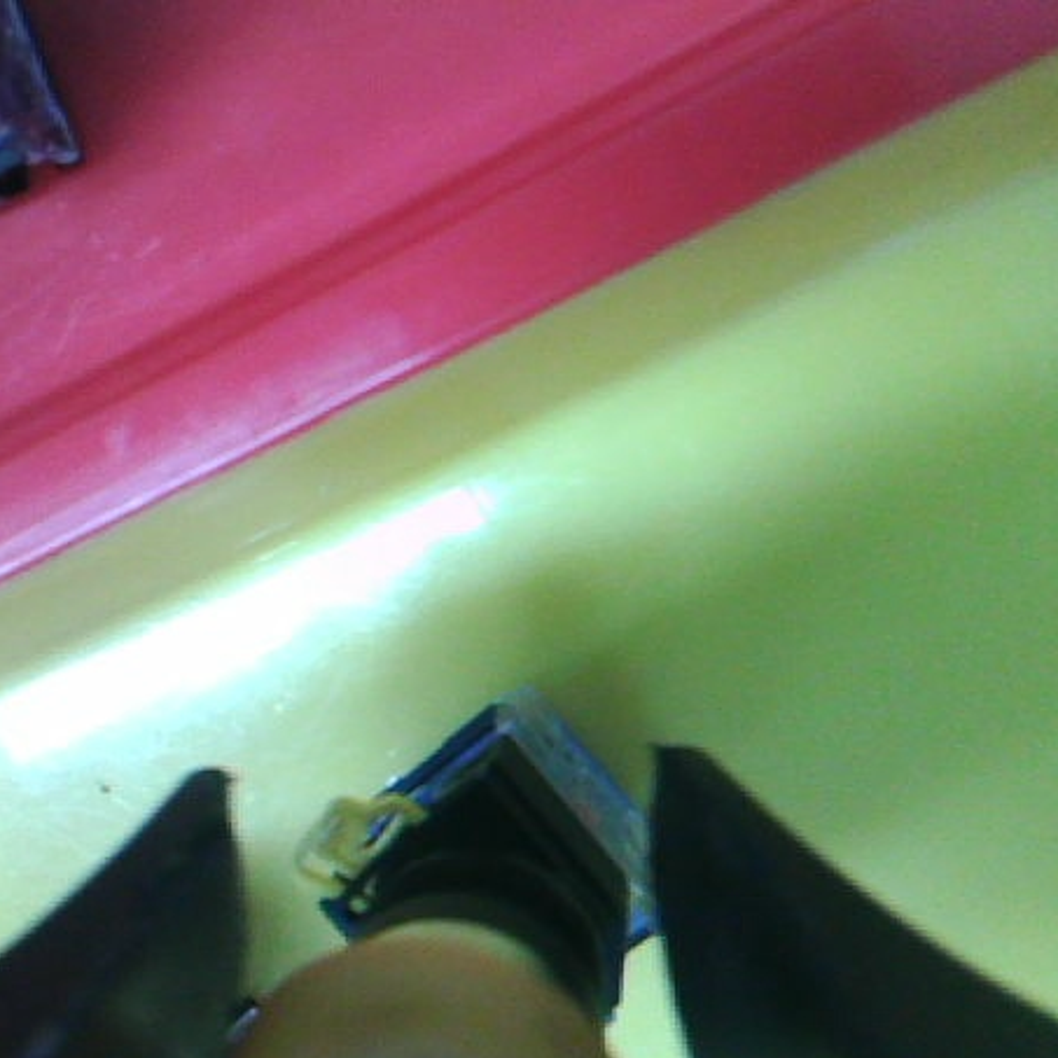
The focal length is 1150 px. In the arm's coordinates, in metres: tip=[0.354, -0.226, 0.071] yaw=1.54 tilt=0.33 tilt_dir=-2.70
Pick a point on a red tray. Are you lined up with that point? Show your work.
Red tray: pixel (330, 192)
Going straight down, the gripper lands at: (463, 849)
Error right in the image ≈ -0.024 m
Error up in the image ≈ 0.077 m
Image right, in the arm's axes = (cos(yaw), sin(yaw)) = (cos(1.54), sin(1.54)) = (0.031, 1.000)
Image up, in the arm's axes = (-sin(yaw), cos(yaw)) = (-1.000, 0.031)
Move = error right × image right + error up × image up = -0.024 × (0.031, 1.000) + 0.077 × (-1.000, 0.031) = (-0.078, -0.022) m
Goal = tip + move = (0.354, -0.226) + (-0.078, -0.022) = (0.276, -0.248) m
Distance to move = √((-0.078)² + (-0.022)²) = 0.081 m
Lined up (within 0.02 m)? 0.081 ≥ 0.02, so no
